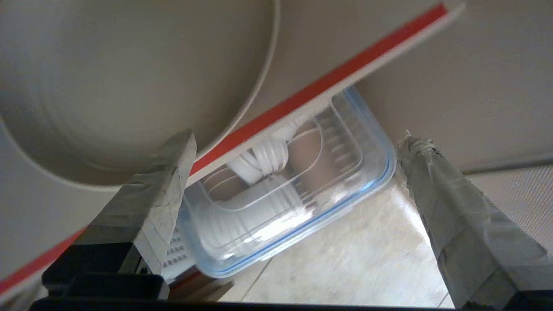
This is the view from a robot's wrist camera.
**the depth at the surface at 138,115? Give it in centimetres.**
20.1 centimetres from the camera.

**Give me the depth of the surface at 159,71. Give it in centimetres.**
Roughly 20.8 centimetres from the viewpoint.

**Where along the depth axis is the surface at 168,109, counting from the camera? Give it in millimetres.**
Somewhere near 197 millimetres.

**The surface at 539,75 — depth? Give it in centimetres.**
Depth: 14.0 centimetres.

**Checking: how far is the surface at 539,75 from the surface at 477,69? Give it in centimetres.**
They're about 3.9 centimetres apart.

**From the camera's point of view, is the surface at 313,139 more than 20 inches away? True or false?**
false

